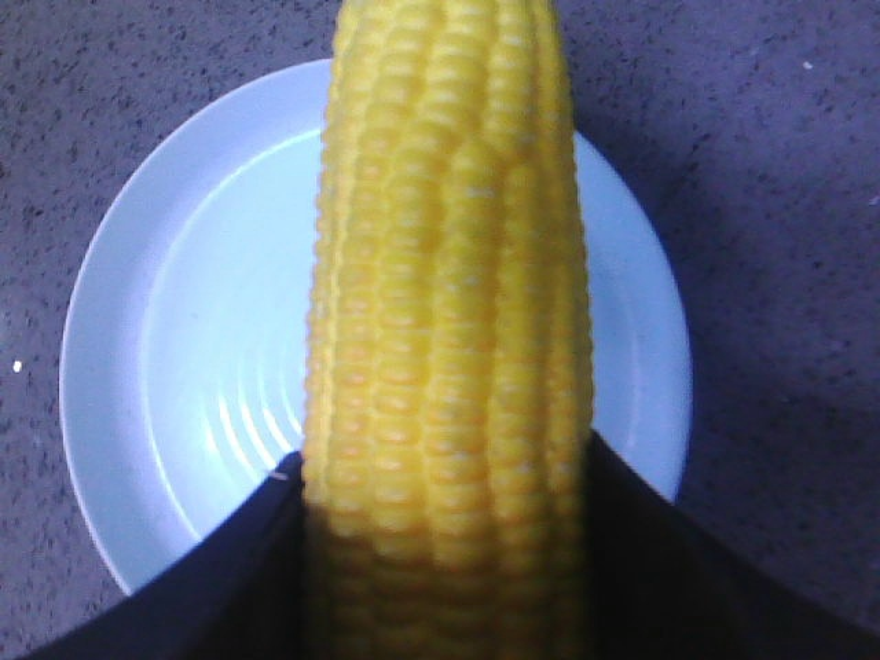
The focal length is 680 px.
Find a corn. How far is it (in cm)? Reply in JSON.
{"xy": [450, 385], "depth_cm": 8.7}
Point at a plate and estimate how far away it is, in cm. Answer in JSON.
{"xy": [184, 347], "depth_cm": 21.7}
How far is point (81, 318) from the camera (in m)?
0.208
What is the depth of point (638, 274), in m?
0.185
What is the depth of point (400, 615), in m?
0.084
